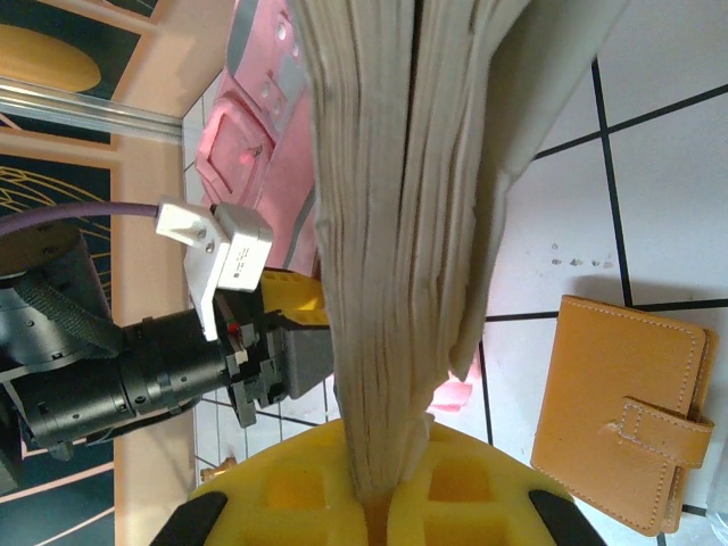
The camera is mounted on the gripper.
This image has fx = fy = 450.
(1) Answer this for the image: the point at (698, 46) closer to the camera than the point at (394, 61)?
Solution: No
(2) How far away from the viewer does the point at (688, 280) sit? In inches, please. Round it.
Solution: Roughly 9 inches from the viewpoint.
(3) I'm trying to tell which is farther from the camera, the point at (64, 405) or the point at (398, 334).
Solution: It's the point at (64, 405).
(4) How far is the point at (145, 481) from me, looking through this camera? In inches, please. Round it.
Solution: The depth is 31 inches.
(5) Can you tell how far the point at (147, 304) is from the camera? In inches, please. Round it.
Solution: It's 32 inches away.
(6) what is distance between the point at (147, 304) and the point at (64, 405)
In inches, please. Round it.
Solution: ~24 inches
